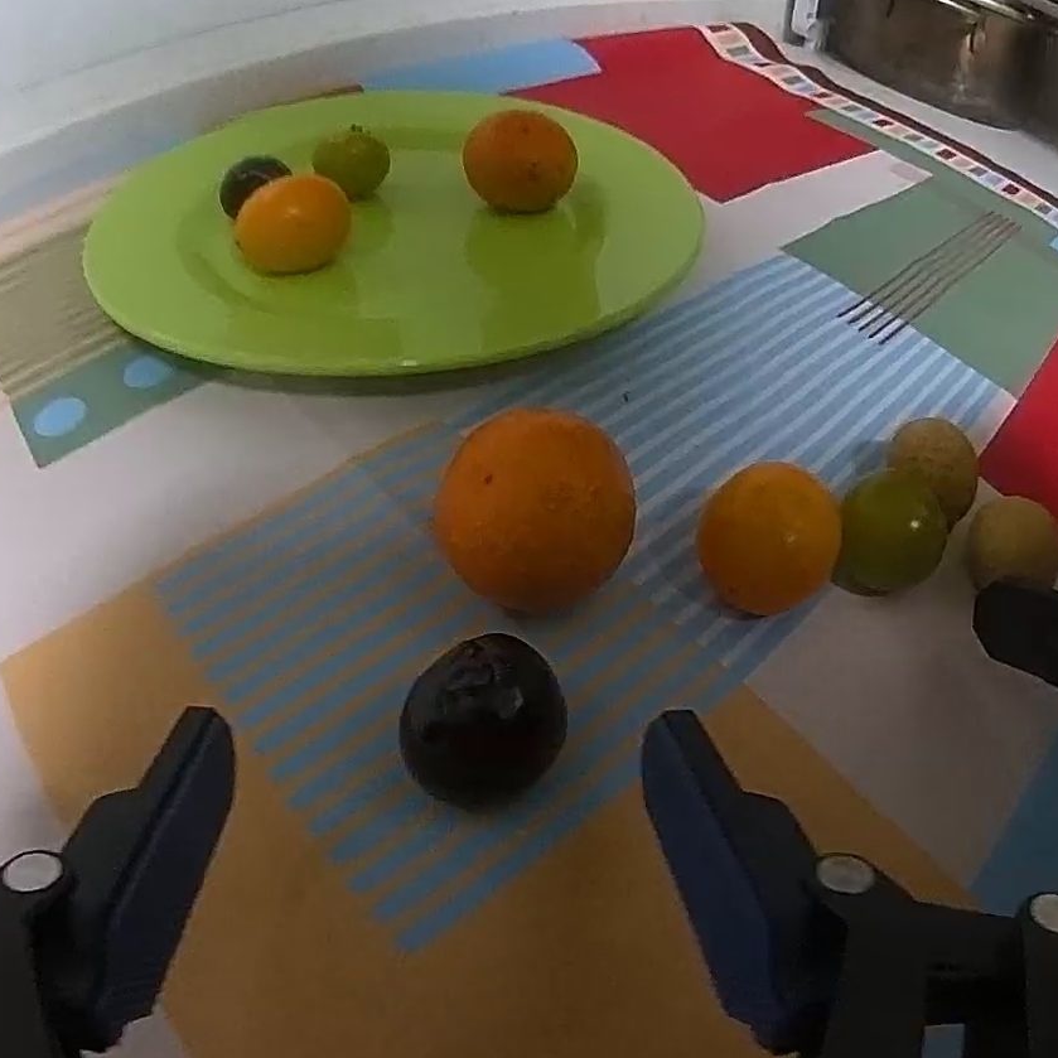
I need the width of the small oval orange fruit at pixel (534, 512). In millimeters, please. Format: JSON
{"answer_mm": 38}
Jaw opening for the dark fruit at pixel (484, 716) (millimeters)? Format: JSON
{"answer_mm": 29}
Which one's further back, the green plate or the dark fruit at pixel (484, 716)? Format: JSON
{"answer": "green plate"}
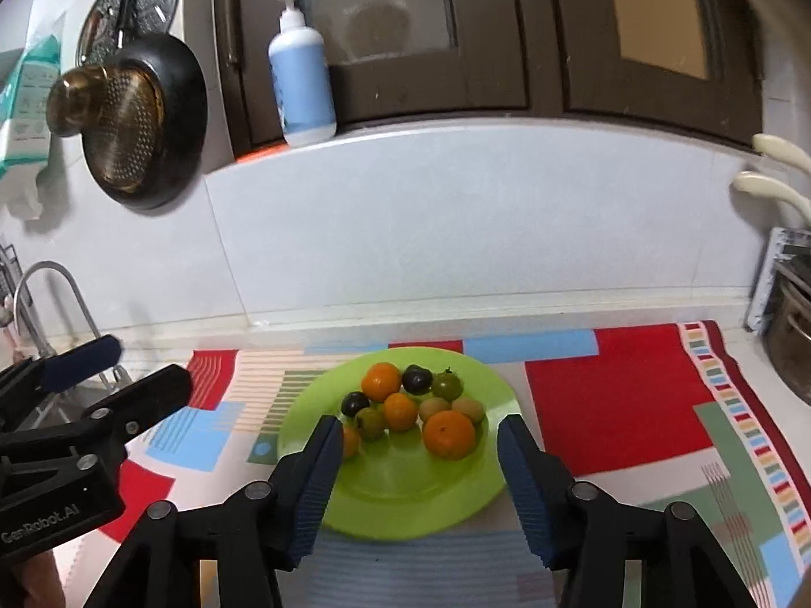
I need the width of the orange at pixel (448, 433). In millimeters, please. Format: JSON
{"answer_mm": 43}
